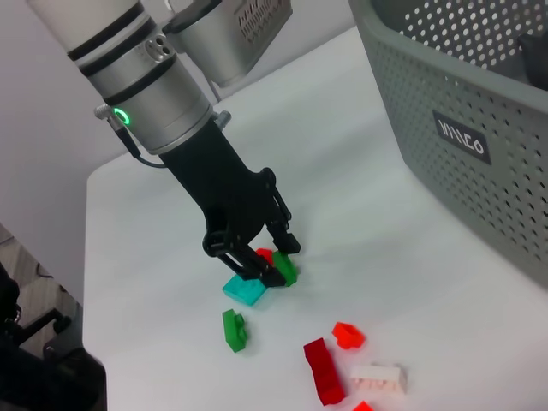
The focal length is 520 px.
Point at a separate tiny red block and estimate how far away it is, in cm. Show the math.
Position in the image: (330, 390)
Edge pixels: (313, 376), (335, 368)
Size in the image = sqrt((335 - 313)^2 + (376 - 368)^2) = 23 px
Physical size ≈ 1.5 cm
Depth = focal length * physical size / size in the image = 520 * 1.5 / 23 = 33.9 cm
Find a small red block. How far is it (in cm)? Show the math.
Position in the image: (348, 337)
Edge pixels: (335, 326), (359, 346)
Size in the image = sqrt((359 - 335)^2 + (346 - 326)^2) = 31 px
Physical size ≈ 2.1 cm
Depth = focal length * physical size / size in the image = 520 * 2.1 / 31 = 35.2 cm
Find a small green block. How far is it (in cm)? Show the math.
Position in the image: (233, 321)
Edge pixels: (231, 309), (238, 350)
Size in the image = sqrt((238 - 231)^2 + (350 - 309)^2) = 42 px
Physical size ≈ 3.4 cm
Depth = focal length * physical size / size in the image = 520 * 3.4 / 42 = 42.1 cm
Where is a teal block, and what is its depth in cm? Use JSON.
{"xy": [248, 291], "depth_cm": 42.9}
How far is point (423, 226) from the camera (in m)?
0.416
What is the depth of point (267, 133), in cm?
65.7
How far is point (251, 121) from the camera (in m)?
0.704
